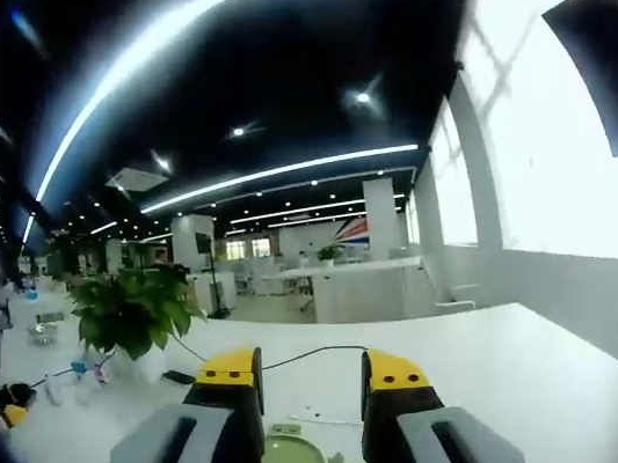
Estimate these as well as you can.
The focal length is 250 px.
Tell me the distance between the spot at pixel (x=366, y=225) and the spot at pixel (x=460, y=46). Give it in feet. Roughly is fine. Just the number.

14

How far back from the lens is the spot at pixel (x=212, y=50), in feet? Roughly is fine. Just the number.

6

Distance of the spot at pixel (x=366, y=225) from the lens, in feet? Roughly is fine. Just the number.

18

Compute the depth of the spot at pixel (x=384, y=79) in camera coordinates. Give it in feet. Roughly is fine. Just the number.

8

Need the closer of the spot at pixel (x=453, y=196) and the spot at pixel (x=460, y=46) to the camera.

spot at pixel (x=460, y=46)

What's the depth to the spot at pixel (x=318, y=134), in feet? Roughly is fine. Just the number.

12

